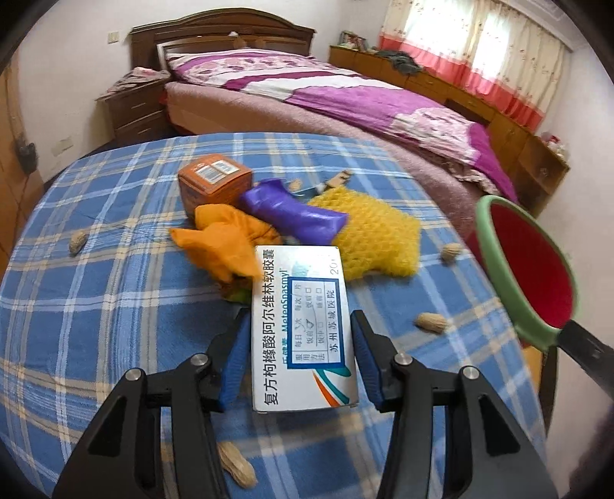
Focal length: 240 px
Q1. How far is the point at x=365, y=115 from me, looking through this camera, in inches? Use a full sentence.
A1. The camera sees the point at x=365, y=115 at a depth of 26.8 inches.

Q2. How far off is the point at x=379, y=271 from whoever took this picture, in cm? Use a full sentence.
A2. The distance between the lens and the point at x=379, y=271 is 18.5 centimetres.

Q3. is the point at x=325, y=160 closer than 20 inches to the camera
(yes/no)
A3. Yes

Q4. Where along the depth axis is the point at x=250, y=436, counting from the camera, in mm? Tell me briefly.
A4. The point at x=250, y=436 sits 97 millimetres from the camera.

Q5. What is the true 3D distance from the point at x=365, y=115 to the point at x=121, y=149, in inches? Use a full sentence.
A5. A straight line from the point at x=365, y=115 to the point at x=121, y=149 would be 28.2 inches long.

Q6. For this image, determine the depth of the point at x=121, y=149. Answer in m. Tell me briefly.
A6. The depth of the point at x=121, y=149 is 0.264 metres.

